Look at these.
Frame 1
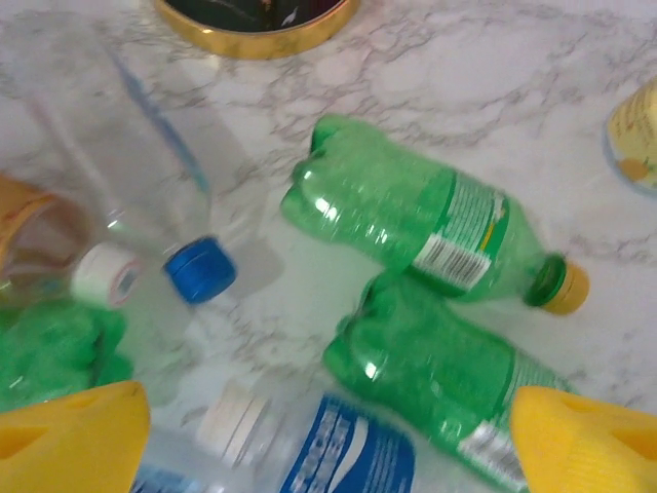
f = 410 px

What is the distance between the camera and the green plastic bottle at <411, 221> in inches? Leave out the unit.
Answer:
7.2
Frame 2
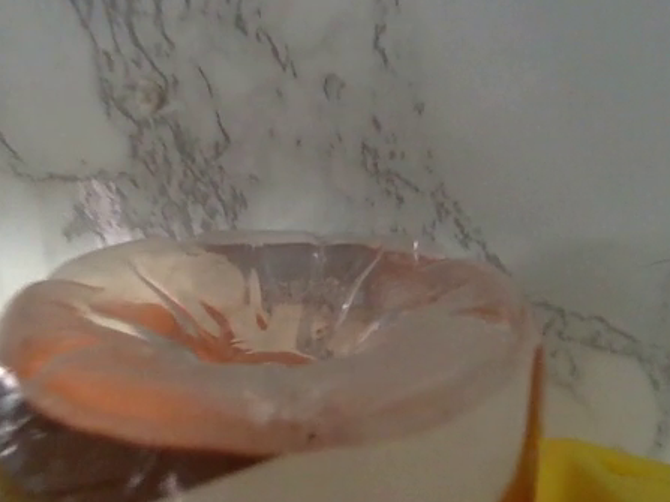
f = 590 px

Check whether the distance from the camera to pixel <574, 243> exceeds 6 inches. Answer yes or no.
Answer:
No
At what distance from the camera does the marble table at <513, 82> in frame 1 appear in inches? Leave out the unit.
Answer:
10.3
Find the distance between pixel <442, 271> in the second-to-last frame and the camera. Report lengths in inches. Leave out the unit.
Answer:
7.3
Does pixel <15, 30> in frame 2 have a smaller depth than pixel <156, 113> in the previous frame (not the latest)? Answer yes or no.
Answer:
Yes
